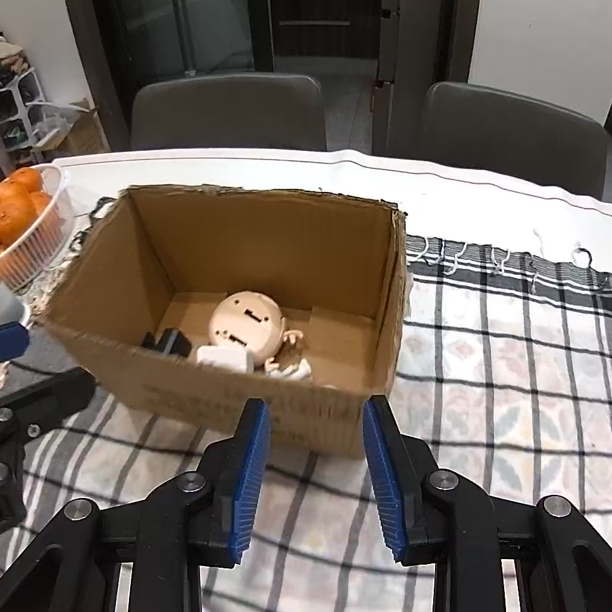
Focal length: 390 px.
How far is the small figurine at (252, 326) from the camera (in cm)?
36.5
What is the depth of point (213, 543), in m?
0.064
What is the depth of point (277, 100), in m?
0.556
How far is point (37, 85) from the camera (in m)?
1.214
